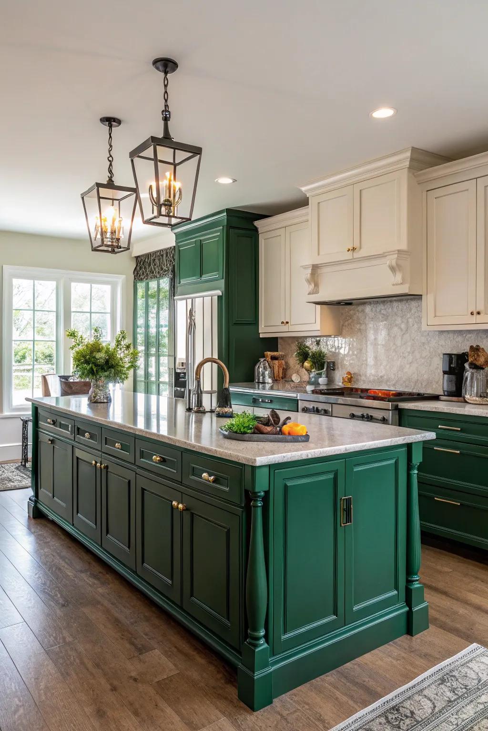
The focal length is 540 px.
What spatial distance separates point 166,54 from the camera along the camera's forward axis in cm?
261

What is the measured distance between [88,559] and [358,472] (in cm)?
198

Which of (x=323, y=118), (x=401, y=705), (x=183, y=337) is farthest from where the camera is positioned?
(x=183, y=337)

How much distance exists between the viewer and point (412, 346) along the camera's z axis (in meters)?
4.44

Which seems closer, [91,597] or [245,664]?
[245,664]

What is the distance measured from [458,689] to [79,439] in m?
2.48

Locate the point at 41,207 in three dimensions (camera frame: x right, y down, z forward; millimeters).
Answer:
(-2060, -1609, 5539)

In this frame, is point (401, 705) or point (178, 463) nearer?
point (401, 705)

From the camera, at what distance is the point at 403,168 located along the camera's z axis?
389cm

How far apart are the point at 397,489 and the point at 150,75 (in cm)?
240

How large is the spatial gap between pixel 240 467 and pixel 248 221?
408cm

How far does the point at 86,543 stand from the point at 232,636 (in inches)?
63.8

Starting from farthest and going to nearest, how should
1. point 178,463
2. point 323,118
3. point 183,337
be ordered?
point 183,337
point 323,118
point 178,463

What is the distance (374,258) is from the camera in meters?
4.14

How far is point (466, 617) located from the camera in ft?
8.69

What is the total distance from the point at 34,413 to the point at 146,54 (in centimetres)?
284

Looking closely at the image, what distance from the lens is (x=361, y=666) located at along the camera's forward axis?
2230 mm

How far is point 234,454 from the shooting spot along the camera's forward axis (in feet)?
6.59

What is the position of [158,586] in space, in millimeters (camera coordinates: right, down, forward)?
(-412, 1072, 2635)

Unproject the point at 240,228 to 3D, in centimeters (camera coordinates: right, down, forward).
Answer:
(-3, -142, 561)

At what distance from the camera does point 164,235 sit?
699cm

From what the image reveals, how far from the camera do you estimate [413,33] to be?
2443 mm

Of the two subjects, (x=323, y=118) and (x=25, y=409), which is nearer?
(x=323, y=118)
